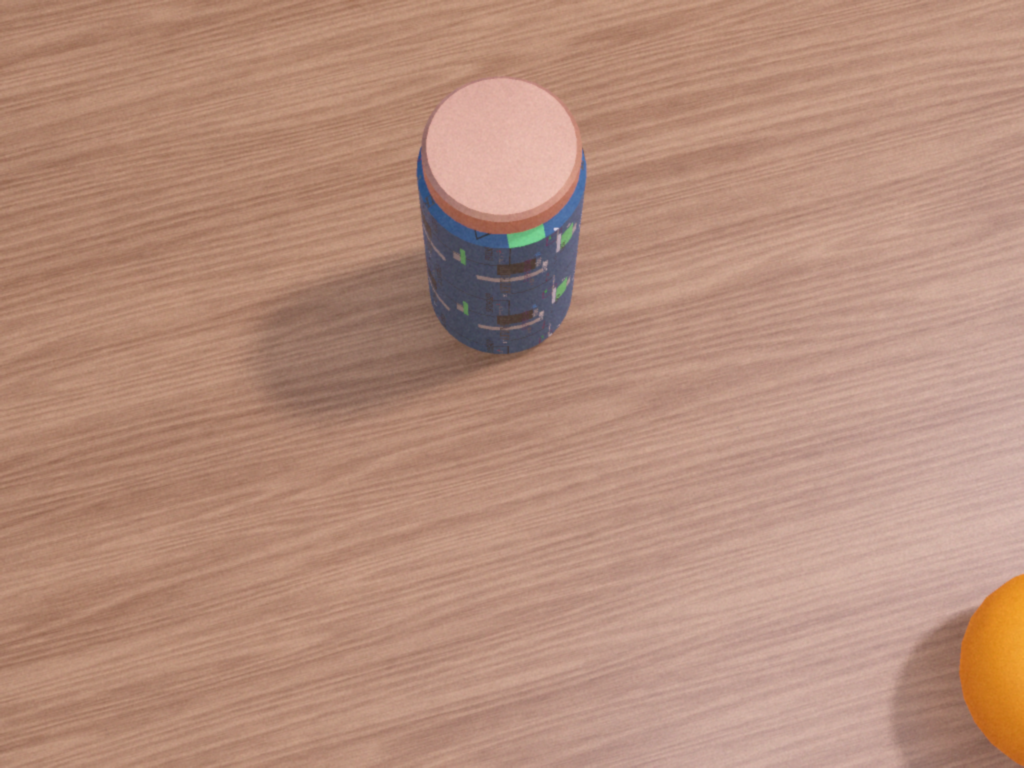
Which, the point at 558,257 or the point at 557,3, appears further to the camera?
the point at 557,3

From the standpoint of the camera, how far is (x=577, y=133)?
57.9 centimetres

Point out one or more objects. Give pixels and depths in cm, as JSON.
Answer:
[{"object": "jar", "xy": [501, 212], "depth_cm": 56.8}]

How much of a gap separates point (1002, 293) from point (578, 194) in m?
0.234

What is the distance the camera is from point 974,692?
61.6 centimetres

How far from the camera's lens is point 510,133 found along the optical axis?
0.578 m

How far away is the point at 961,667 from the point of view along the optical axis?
628mm

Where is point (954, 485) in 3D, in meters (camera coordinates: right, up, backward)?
(0.191, -0.044, -0.688)

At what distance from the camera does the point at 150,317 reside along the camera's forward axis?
70.9cm

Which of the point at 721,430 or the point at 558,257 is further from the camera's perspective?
the point at 721,430

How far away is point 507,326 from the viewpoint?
66.5cm

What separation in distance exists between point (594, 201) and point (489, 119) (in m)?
0.156

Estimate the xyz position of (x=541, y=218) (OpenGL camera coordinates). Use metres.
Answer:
(0.011, 0.060, -0.576)

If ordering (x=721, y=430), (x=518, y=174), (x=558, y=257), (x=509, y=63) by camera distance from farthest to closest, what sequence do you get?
(x=509, y=63)
(x=721, y=430)
(x=558, y=257)
(x=518, y=174)

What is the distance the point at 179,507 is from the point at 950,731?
33.6 centimetres

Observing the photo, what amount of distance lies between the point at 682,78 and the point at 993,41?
15.0 cm

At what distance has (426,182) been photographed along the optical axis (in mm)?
583

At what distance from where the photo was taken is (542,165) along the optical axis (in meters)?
0.574
